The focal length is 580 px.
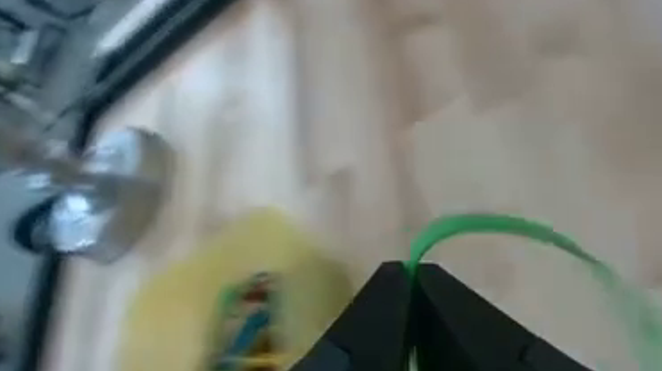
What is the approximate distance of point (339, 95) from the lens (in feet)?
1.316

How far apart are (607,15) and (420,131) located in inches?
4.52

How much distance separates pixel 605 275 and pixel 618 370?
38 mm

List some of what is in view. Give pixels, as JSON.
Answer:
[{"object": "green band", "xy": [536, 230]}]

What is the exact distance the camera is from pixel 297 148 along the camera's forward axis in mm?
408

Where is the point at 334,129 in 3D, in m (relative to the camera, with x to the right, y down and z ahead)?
(0.003, -0.038, 0.389)

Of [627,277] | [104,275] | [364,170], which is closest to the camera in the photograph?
[627,277]

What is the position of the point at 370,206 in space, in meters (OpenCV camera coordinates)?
(0.023, 0.012, 0.336)

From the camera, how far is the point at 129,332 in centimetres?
33.0

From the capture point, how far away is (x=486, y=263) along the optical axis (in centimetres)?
26.8

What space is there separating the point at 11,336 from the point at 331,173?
2.862m

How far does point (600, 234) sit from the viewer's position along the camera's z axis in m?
0.237

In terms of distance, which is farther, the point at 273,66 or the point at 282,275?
the point at 273,66

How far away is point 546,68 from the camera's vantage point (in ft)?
0.957

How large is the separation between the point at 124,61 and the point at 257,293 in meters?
0.465

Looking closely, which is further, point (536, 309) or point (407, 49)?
point (407, 49)

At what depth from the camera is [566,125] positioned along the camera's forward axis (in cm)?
27.0

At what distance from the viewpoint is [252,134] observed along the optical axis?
1.493 ft
